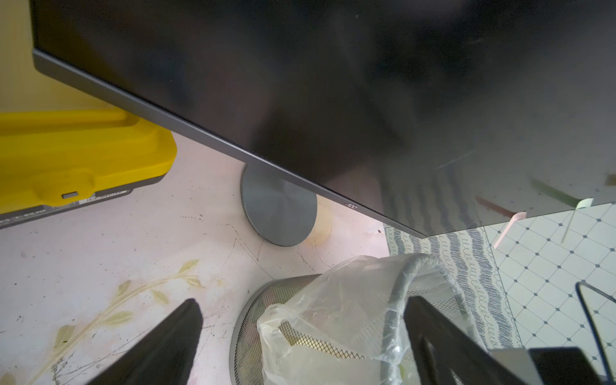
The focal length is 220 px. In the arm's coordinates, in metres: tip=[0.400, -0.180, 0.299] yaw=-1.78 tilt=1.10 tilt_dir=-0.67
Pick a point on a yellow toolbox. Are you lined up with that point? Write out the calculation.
Yellow toolbox: at (75, 158)
Where the gripper would land if lowered vertically: (164, 304)
Gap right in the picture ≈ -0.104 m
Gap up in the picture ≈ 0.080 m
Picture right, in the arm's axes = (cos(yaw), sin(yaw)) = (cos(-1.78), sin(-1.78)) = (-0.208, -0.978)
Picture up, in the arm's axes = (-sin(yaw), cos(yaw)) = (0.978, -0.208)
Move = gap right × picture right + gap up × picture up = -0.104 × (-0.208, -0.978) + 0.080 × (0.978, -0.208) = (0.100, 0.085) m
Target = tip + move = (0.400, -0.180) + (0.100, 0.085) = (0.500, -0.095) m
Length of the move = √(0.100² + 0.085²) = 0.131 m
Lined up (within 0.02 m)? 0.131 ≥ 0.02, so no
